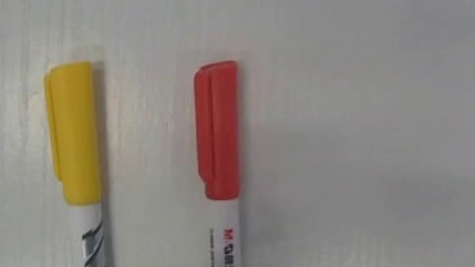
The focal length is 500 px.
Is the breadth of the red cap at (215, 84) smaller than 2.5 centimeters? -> yep
